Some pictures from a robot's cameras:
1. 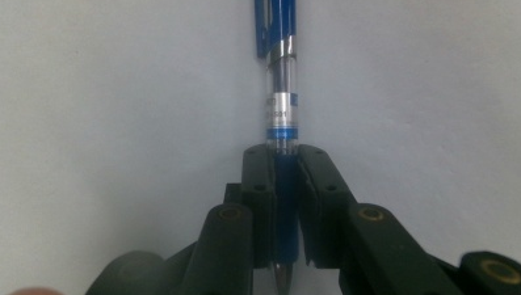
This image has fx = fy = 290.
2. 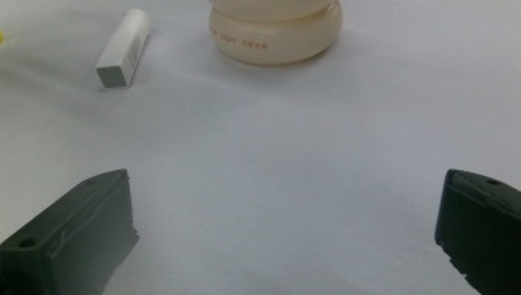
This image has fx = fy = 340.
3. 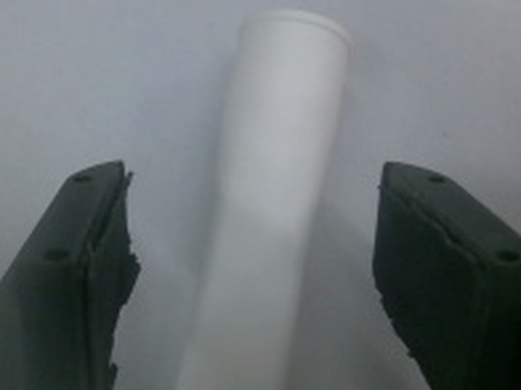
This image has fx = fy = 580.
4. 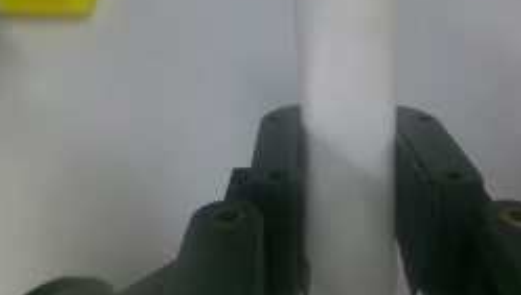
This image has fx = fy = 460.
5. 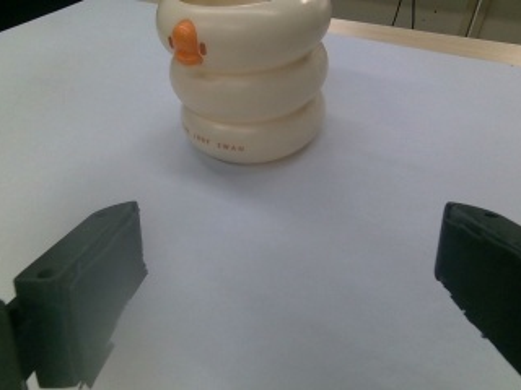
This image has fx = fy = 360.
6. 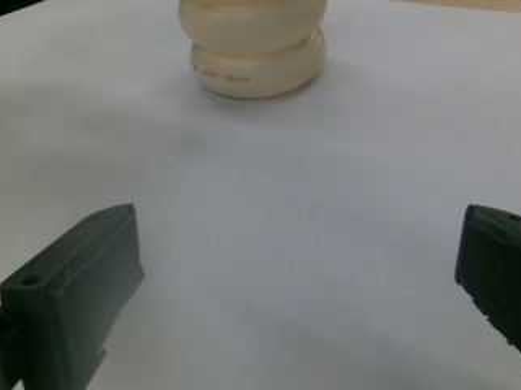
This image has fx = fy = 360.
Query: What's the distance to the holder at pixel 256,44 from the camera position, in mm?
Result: 219 millimeters
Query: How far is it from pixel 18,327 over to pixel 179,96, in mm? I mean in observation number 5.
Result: 178 millimeters
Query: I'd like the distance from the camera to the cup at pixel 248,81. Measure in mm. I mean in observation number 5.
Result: 193 millimeters
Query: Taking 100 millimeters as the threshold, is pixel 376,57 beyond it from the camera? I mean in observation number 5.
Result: Yes
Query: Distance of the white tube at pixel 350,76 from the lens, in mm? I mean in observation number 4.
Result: 80 millimeters
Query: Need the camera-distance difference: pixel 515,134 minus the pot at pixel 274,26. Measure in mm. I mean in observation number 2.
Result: -42 millimeters
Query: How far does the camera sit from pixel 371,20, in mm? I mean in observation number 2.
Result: 294 millimeters
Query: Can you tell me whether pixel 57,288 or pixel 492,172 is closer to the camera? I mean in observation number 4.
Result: Pixel 57,288
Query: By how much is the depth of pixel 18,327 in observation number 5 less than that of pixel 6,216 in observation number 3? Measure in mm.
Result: 68 millimeters
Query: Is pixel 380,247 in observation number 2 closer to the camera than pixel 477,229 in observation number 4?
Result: No
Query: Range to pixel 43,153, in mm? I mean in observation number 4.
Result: 187 millimeters
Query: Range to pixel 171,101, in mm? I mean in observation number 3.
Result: 136 millimeters
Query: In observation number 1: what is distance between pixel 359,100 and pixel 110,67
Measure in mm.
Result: 97 millimeters
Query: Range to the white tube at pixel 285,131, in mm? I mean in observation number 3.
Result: 114 millimeters
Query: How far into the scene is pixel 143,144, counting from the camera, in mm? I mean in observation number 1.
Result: 110 millimeters
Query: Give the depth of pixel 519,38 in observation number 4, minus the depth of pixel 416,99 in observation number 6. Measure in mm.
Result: -68 millimeters
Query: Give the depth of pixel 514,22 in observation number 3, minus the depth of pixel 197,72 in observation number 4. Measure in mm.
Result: -43 millimeters
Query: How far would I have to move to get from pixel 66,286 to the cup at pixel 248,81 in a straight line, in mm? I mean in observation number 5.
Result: 156 millimeters
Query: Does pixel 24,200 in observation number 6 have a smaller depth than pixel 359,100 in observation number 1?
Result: No
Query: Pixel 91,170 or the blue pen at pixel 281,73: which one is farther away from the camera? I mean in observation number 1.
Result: Pixel 91,170
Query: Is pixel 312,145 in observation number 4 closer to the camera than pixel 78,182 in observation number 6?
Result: Yes
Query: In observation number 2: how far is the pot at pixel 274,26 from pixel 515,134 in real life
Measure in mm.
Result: 153 millimeters
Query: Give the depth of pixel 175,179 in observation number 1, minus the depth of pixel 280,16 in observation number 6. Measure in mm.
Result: -102 millimeters
